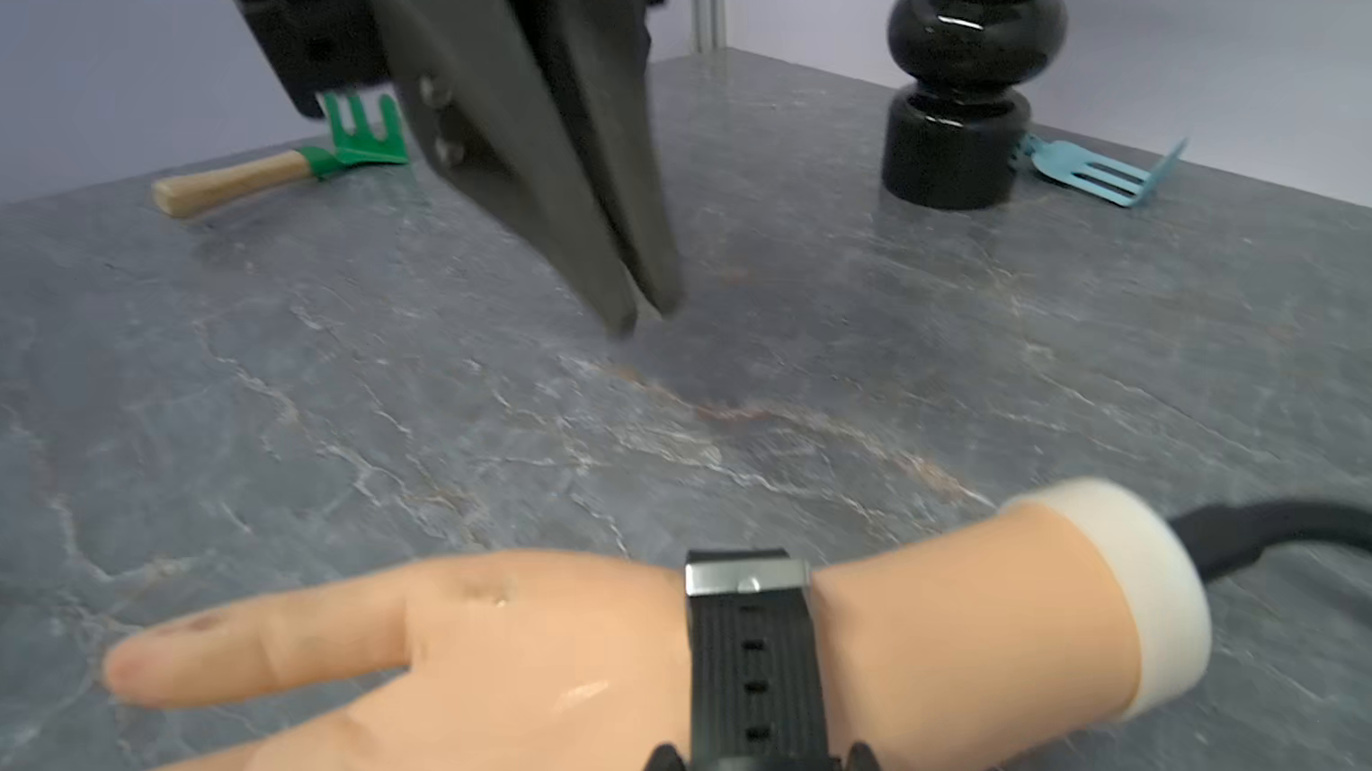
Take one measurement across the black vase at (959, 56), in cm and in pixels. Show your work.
True span ~ 8.8 cm
Endpoints: (890, 47), (1044, 67)
Apparent span = sqrt((1044 - 890)**2 + (67 - 47)**2) = 155 px
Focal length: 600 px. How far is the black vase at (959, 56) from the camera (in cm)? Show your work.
Distance = focal length * true span / apparent span = 600 * 8.8 / 155 = 34.1 cm
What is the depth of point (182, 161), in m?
0.473
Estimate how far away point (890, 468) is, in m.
0.225
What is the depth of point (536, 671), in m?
0.108
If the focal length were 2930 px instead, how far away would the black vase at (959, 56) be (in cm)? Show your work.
Distance = focal length * true span / apparent span = 2930 * 8.8 / 155 = 166.3 cm
